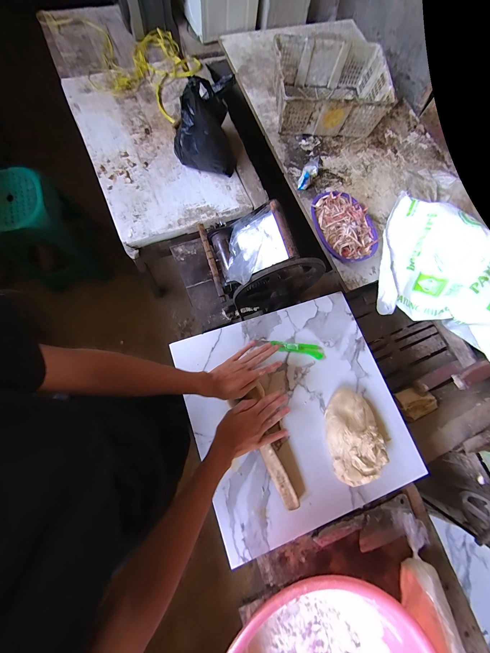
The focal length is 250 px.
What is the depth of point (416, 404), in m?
1.003
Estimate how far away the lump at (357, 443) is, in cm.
58.7
